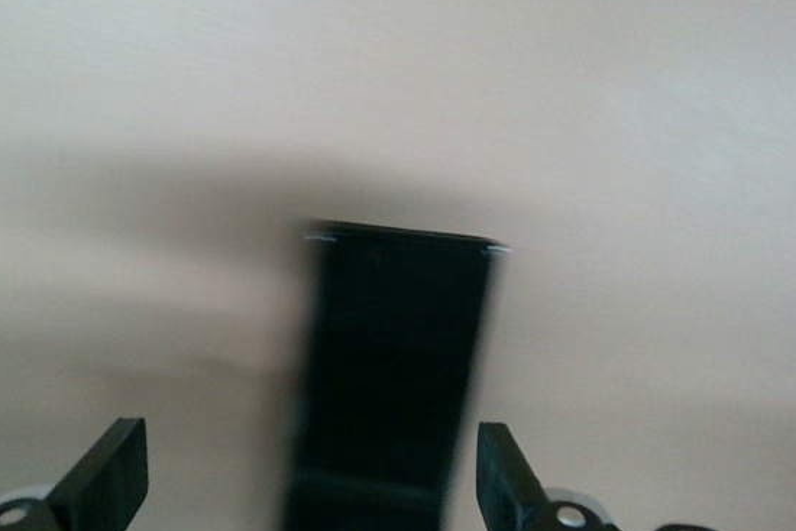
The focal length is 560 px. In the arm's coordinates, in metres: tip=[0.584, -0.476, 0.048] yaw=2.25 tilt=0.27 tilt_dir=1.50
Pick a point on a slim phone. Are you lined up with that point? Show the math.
Slim phone: at (388, 391)
Going straight down, the gripper lands at: (299, 372)
Offset right in the image ≈ 0.031 m
Offset up in the image ≈ -0.008 m
Image right, in the arm's axes = (cos(yaw), sin(yaw)) = (cos(2.25), sin(2.25)) = (-0.628, 0.778)
Image up, in the arm's axes = (-sin(yaw), cos(yaw)) = (-0.778, -0.628)
Move = offset right × image right + offset up × image up = 0.031 × (-0.628, 0.778) + (-0.008) × (-0.778, -0.628) = (-0.013, 0.029) m
Goal = tip + move = (0.584, -0.476) + (-0.013, 0.029) = (0.571, -0.447) m
Length of the move = √((-0.013)² + 0.029²) = 0.032 m
Lined up (within 0.02 m)? 0.032 ≥ 0.02, so no
